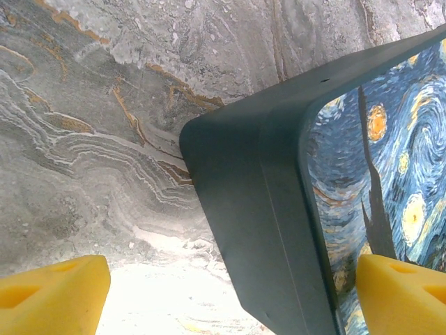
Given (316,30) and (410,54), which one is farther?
(316,30)

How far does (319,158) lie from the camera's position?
0.075m

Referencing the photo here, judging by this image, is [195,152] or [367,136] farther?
[195,152]

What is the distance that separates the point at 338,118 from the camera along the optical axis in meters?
0.079

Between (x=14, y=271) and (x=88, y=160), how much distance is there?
47 millimetres

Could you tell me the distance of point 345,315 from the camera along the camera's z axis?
0.091m

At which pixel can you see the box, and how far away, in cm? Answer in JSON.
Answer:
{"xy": [265, 210], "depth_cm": 9.1}

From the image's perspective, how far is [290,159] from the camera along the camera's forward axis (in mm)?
71

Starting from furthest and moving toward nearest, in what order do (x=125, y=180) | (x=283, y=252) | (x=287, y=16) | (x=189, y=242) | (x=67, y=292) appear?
(x=287, y=16) → (x=189, y=242) → (x=125, y=180) → (x=283, y=252) → (x=67, y=292)

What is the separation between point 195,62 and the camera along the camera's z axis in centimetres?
13.4

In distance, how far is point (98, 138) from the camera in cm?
11.1

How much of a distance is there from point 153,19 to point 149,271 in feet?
0.376

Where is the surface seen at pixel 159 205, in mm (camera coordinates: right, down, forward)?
(-32, 18, 129)

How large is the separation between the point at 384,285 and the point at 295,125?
0.051 metres

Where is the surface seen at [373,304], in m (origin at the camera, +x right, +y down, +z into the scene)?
(0.044, 0.041, 0.082)

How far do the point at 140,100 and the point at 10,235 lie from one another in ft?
0.232

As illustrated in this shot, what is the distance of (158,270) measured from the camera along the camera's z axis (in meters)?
0.131

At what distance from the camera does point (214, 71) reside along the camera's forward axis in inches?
5.53
